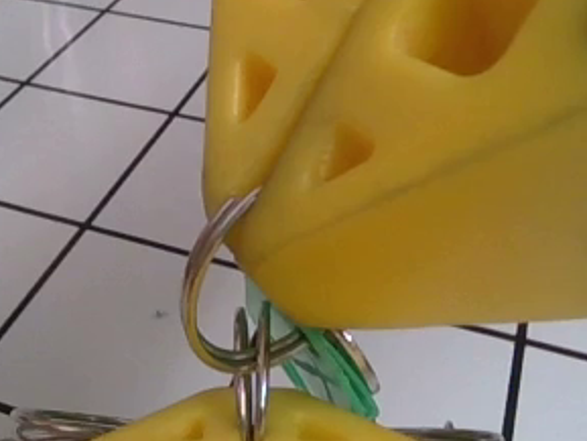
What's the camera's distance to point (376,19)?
I'd say 6.6 cm.

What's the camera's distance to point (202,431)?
I'd say 8.4 cm.

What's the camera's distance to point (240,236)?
I'd say 7.3 cm.

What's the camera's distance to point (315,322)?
I'd say 8.0 cm.

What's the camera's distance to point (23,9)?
I'd say 54.6 cm.

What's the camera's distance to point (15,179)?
I'd say 40.4 cm.

